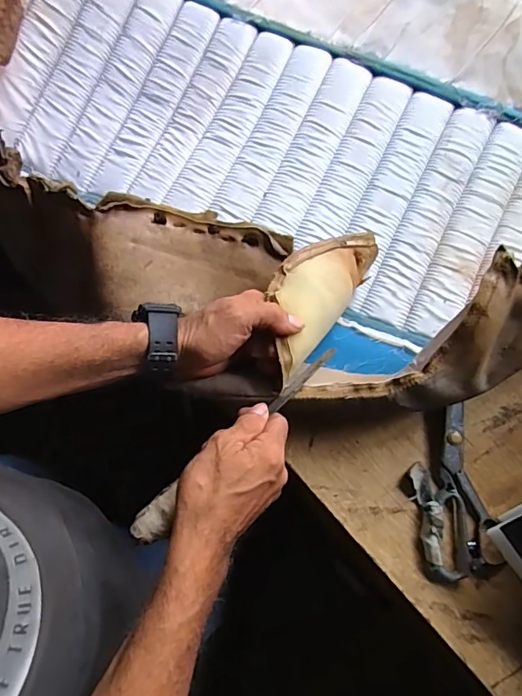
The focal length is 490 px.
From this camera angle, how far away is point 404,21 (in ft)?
1.845

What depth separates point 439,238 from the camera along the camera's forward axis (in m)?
0.517

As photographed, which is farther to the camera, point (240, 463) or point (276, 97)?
point (276, 97)

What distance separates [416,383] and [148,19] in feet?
1.688

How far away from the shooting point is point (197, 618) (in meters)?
0.341

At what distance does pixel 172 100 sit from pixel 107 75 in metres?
0.081

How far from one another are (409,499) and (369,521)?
0.145 feet

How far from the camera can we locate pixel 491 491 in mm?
477

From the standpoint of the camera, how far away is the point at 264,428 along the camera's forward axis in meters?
0.415

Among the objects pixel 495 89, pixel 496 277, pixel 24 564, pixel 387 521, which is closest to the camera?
pixel 24 564

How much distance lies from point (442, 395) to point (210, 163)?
13.66 inches

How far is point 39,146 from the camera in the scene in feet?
1.849

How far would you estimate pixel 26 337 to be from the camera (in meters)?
0.367

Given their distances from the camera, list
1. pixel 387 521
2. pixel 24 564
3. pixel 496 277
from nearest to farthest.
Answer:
pixel 24 564 → pixel 496 277 → pixel 387 521

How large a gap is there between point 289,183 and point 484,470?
36.1cm

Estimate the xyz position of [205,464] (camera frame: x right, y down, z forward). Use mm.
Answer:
(-43, 91, 382)

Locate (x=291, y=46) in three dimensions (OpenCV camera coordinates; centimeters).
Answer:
(3.6, -34.8, 57.6)

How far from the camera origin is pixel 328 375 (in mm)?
484

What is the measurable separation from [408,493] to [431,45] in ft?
1.615

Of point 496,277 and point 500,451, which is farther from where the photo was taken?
point 500,451

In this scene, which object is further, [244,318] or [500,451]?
[500,451]

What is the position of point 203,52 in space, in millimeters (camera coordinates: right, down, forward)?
(-66, -340, 578)

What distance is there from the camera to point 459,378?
0.404 m
